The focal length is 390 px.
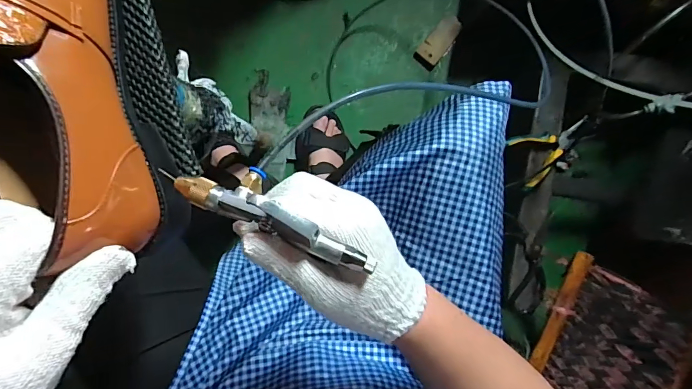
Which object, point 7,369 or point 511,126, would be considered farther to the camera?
point 511,126

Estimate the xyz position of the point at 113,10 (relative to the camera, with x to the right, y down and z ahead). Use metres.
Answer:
(-0.152, -0.121, 0.254)

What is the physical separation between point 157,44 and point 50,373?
21.8 centimetres

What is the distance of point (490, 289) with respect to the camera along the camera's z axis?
0.45 m

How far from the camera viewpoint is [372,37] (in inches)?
37.23

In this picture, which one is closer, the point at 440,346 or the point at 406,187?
the point at 440,346

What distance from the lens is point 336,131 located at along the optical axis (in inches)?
35.20

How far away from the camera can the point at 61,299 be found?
0.20 metres

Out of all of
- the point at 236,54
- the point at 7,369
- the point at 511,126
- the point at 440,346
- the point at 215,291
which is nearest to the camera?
the point at 7,369

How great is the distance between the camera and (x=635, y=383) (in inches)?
27.31

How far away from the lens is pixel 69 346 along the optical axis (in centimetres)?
19.7

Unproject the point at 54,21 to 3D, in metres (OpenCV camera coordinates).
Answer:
(-0.154, -0.091, 0.205)

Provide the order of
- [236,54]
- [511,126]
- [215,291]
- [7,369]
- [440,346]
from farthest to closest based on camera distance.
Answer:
[236,54] > [511,126] > [215,291] > [440,346] > [7,369]

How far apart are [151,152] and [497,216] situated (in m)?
0.38

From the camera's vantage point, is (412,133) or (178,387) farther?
(412,133)

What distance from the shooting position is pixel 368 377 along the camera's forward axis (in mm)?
416

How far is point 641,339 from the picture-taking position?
0.69 meters

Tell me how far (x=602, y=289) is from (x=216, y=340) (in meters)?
0.64

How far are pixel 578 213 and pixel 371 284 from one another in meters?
0.93

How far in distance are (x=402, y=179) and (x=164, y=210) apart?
30.4 centimetres

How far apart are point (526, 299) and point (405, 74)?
22.85 inches

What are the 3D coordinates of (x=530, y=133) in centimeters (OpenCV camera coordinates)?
(37.3, -12.4, 78.7)

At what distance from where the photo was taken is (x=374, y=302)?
0.818ft
